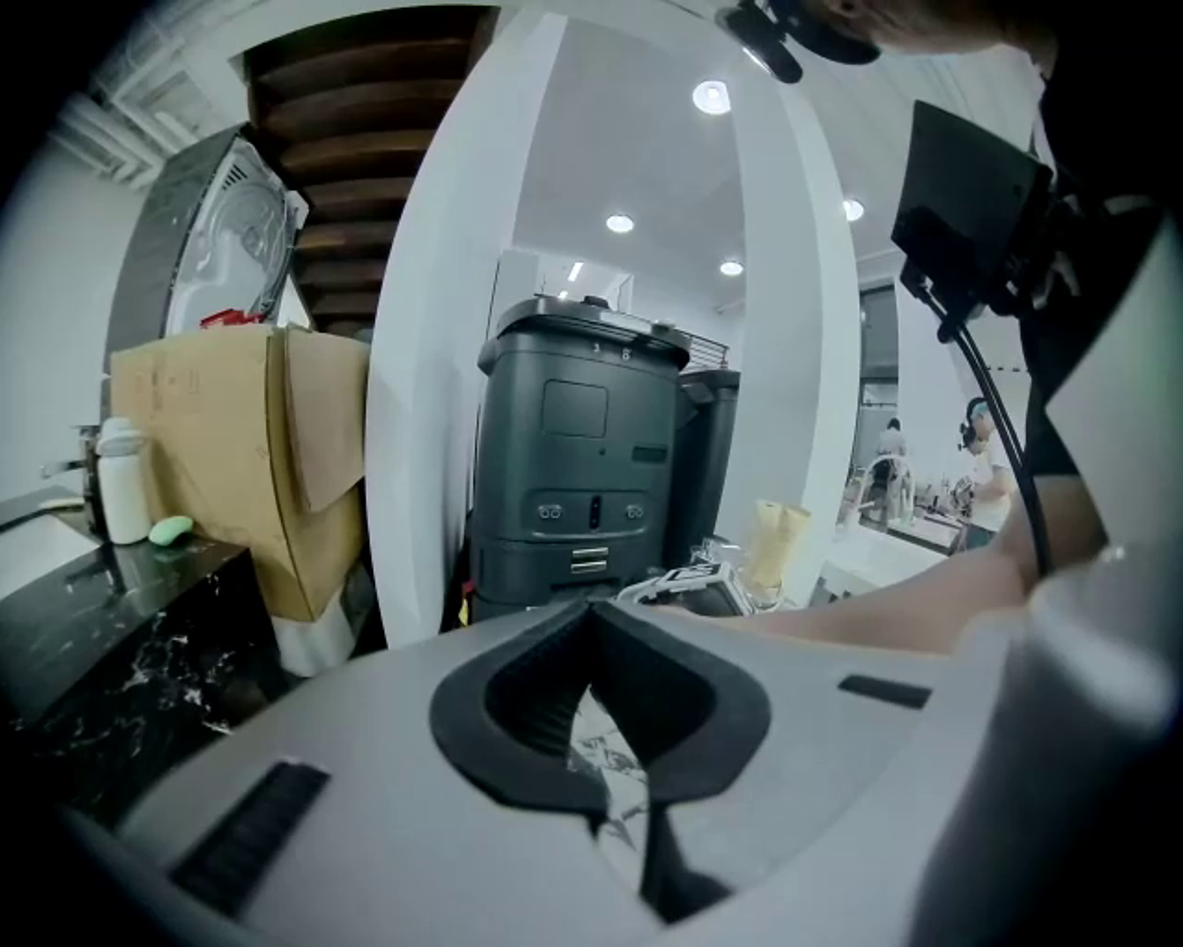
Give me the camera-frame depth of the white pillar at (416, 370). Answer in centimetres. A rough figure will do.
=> ~45 centimetres
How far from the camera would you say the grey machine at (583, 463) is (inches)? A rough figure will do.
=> ~26 inches
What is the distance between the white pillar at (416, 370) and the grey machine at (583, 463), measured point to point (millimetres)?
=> ~403 millimetres
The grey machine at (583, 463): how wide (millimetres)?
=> ~517 millimetres
